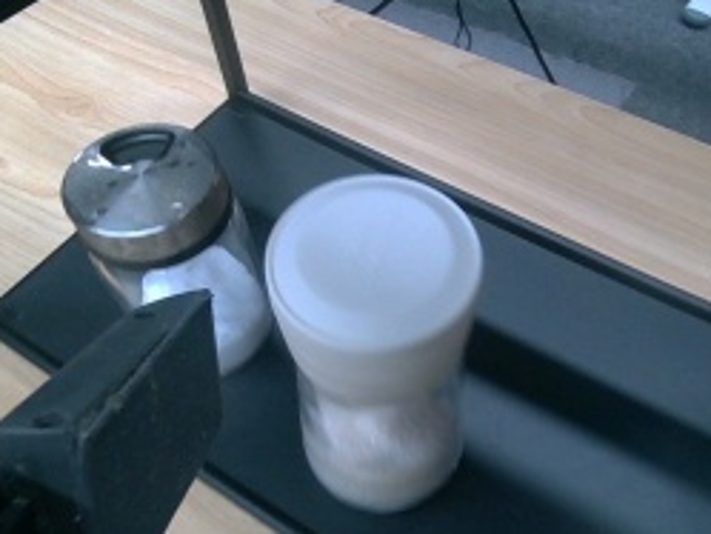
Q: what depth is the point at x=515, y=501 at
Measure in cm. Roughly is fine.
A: Approx. 26 centimeters.
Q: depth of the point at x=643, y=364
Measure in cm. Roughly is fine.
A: Approx. 29 centimeters.
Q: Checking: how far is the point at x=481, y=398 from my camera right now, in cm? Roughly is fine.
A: Approx. 28 centimeters.
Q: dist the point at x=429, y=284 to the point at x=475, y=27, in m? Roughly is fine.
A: Approx. 1.58 meters.
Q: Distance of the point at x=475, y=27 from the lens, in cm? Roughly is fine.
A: Approx. 158 centimeters.
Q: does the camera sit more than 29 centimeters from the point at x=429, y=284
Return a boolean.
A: False
